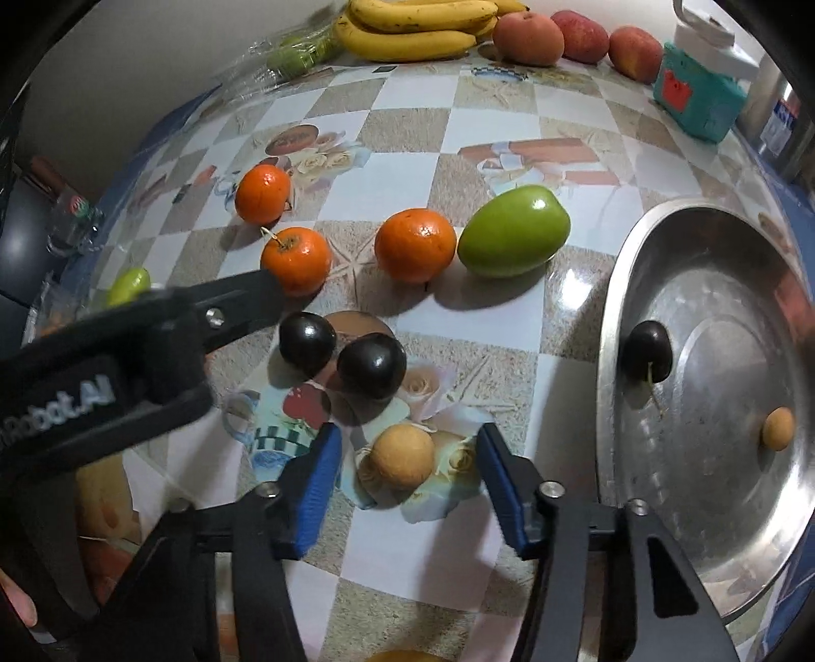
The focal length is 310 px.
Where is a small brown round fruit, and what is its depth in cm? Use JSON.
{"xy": [403, 453], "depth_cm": 11.2}
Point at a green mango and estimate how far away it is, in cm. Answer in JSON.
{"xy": [522, 226], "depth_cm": 11.5}
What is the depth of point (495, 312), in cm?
14.1
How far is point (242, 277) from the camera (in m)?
0.084
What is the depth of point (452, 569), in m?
0.112
